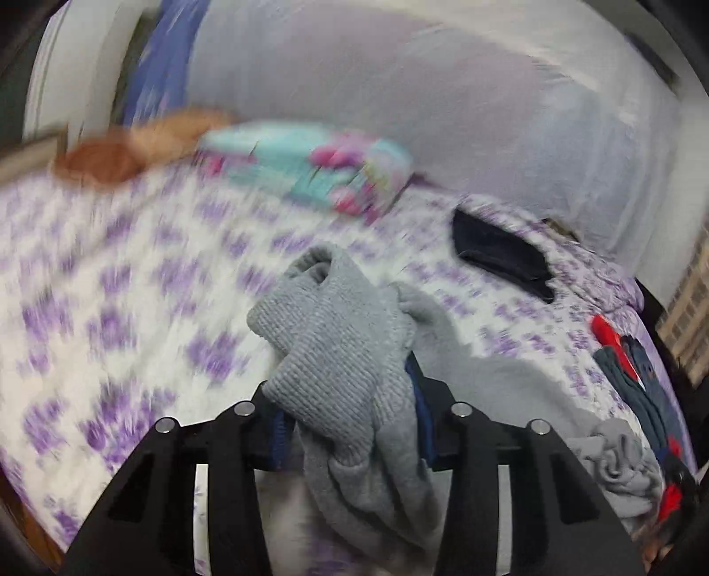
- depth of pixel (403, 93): 66.9 centimetres.
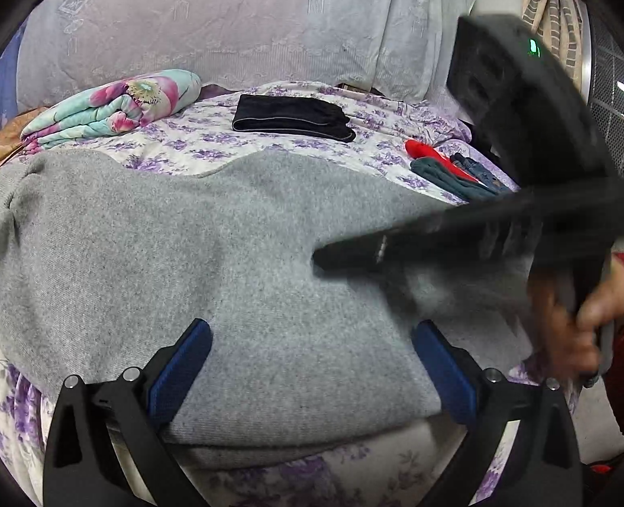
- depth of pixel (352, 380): 8.8 centimetres.
